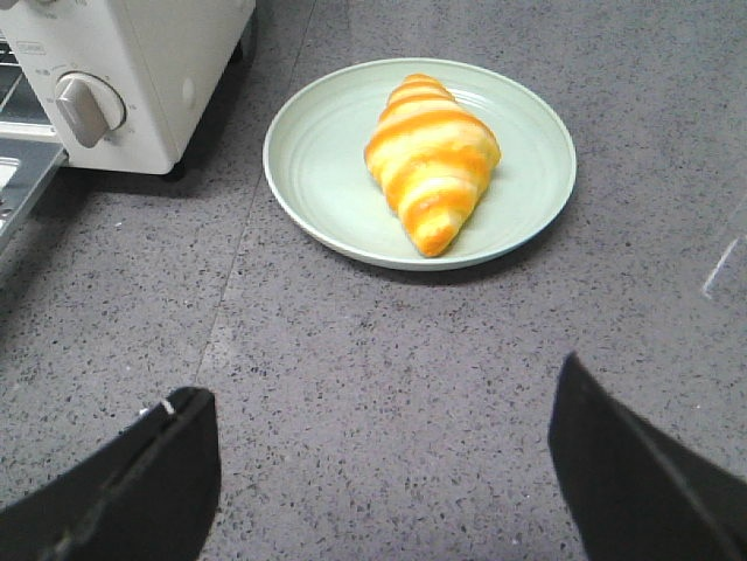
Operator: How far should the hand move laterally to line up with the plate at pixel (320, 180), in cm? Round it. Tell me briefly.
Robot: Looks like 4 cm left.
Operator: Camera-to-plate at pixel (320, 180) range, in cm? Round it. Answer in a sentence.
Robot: It's about 38 cm away.
